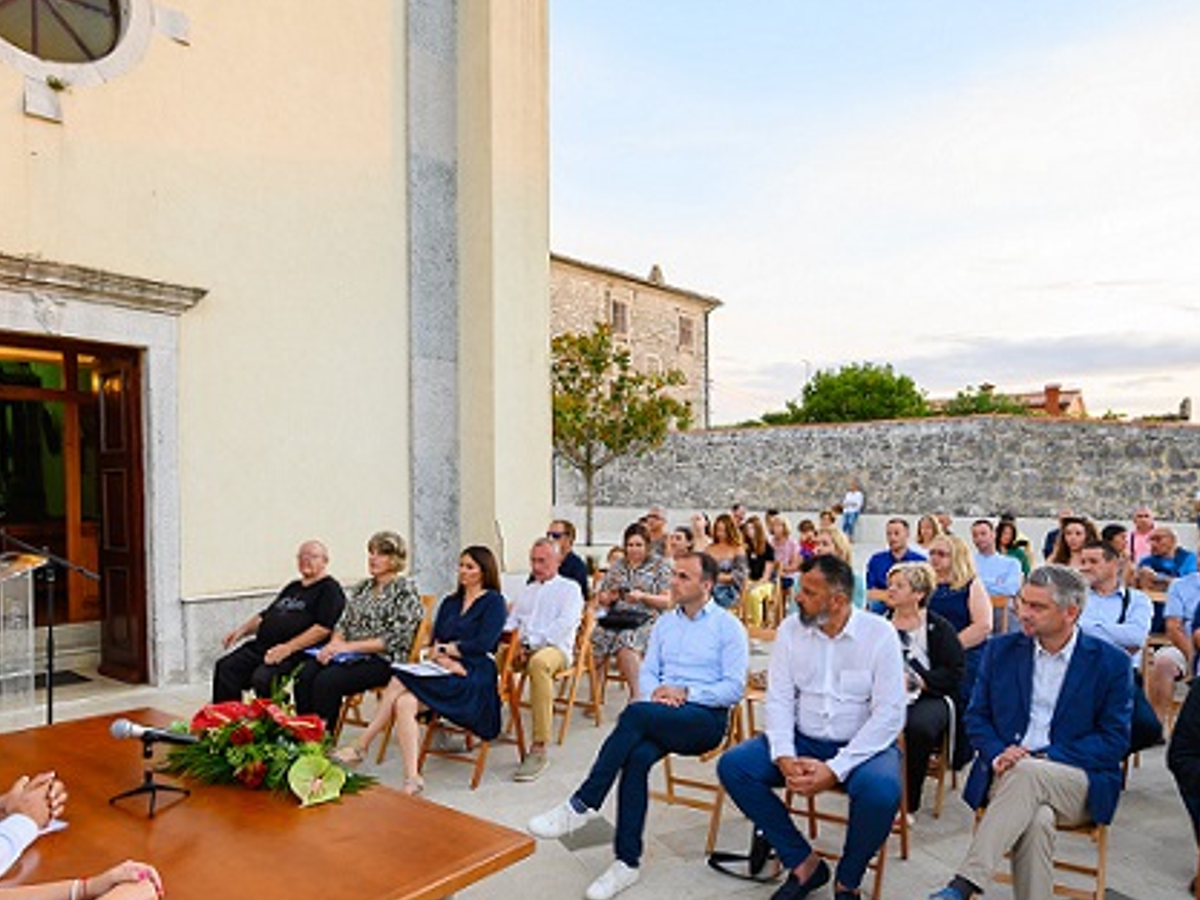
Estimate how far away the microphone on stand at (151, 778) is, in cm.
266.7
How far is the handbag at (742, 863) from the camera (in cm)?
365.5
